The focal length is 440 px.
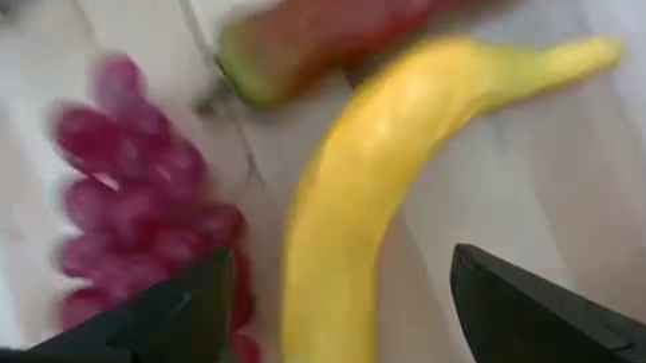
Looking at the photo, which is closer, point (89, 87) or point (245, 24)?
point (245, 24)

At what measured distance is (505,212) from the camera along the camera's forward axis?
0.506 ft

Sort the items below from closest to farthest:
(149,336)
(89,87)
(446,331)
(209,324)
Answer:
(149,336) < (209,324) < (446,331) < (89,87)

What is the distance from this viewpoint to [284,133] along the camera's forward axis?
0.167 metres

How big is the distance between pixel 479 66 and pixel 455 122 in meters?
0.017

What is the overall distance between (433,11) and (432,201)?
0.209 feet

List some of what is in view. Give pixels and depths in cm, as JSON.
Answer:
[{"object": "red pepper", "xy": [379, 0], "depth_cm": 13.0}, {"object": "yellow banana", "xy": [366, 214], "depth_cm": 13.3}]

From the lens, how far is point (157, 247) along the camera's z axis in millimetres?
136

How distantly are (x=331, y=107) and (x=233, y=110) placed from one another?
3.8 cm

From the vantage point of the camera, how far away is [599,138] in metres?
0.148

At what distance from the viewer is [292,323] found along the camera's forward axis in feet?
0.450

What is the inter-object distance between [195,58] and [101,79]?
0.122ft

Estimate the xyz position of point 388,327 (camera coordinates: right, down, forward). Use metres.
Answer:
(0.024, 0.055, 0.163)

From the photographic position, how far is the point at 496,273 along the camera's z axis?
8.6 cm

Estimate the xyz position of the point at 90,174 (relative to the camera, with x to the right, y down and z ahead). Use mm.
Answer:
(-81, -2, 148)

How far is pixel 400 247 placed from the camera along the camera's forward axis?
16.1 centimetres

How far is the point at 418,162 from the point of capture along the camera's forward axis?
0.444ft

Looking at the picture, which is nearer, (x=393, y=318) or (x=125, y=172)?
(x=125, y=172)
